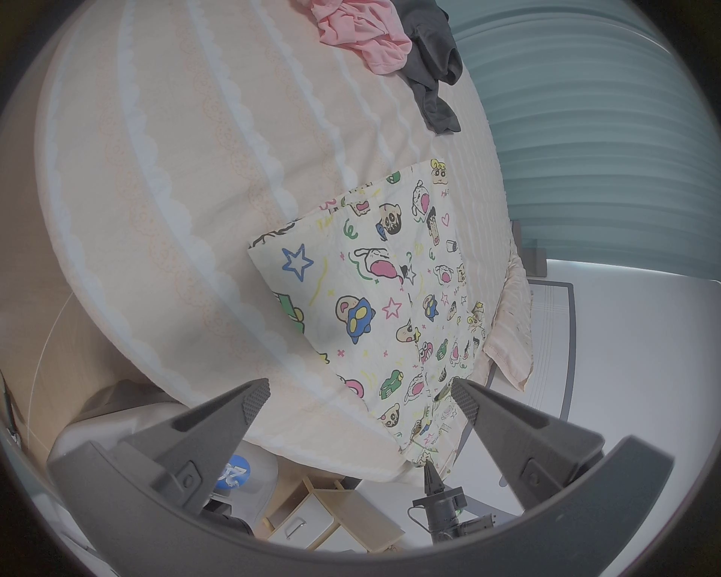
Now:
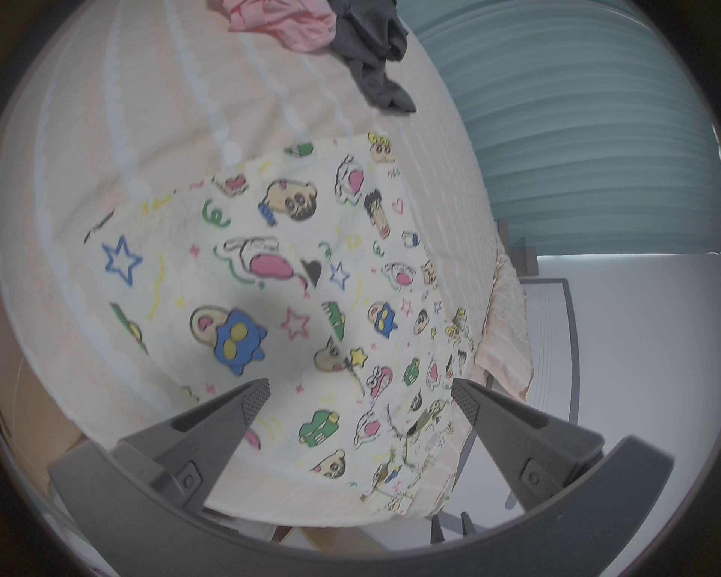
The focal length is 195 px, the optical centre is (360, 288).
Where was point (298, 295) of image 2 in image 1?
[397, 289]
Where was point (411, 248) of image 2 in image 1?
[451, 253]
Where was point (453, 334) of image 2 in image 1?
[472, 323]
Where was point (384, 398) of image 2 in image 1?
[426, 366]
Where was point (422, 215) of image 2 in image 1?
[458, 224]
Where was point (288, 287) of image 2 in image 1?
[392, 283]
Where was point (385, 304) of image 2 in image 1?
[433, 296]
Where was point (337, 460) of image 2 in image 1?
[394, 411]
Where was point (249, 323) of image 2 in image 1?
[367, 307]
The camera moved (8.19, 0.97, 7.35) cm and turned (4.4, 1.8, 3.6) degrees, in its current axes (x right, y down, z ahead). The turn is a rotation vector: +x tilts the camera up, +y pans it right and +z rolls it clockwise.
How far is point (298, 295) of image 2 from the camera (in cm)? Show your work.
In image 1: (397, 289)
Lens distortion: small
Without the rotation = (397, 289) rotated by (-4.4, -1.8, -3.6) degrees = (391, 302)
Parallax in x = 391 − 298 = 93 px
Pixels from centre = 391 − 360 = 31 px
Depth = (focal length × move right − pixels from centre × move ahead) / parallax = (195 × 8.19 − 31 × 7.35) / 93 = (1597.05 − 227.85) / 93 = 1369.2 / 93 = 14.7 cm
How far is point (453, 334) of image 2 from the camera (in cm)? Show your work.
In image 1: (472, 323)
Lens distortion: too large to triangulate
Depth by eye ≈ 37.7 cm
